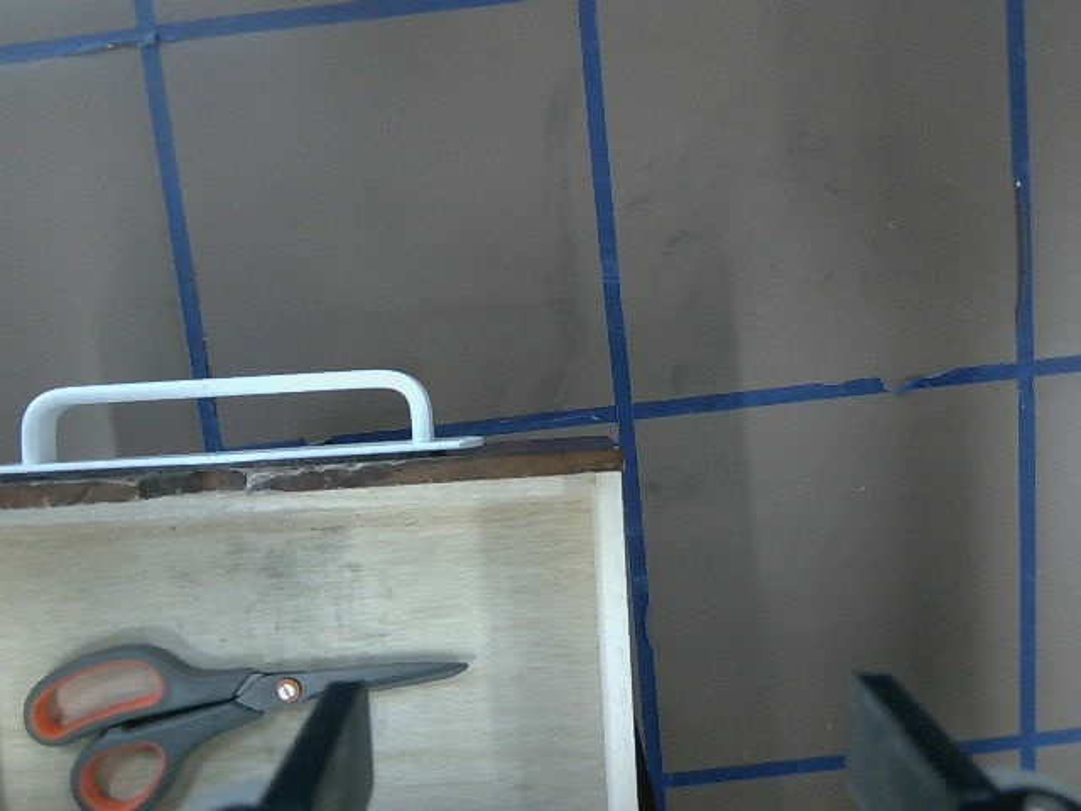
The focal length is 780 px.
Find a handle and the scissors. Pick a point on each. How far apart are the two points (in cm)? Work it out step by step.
Handle: at (107, 688), depth ~ 36.4 cm
Scissors: at (156, 705), depth ~ 36.1 cm
Difference across the image ~ 2.6 cm
Depth difference = 36.4 - 36.1 = 0.3 cm
Total distance = sqrt(difference across the image**2 + depth difference**2) = sqrt(2.6**2 + 0.3**2) = 2.6 cm
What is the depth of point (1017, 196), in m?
0.450
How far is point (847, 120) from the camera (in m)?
0.444
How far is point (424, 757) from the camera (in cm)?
36.7
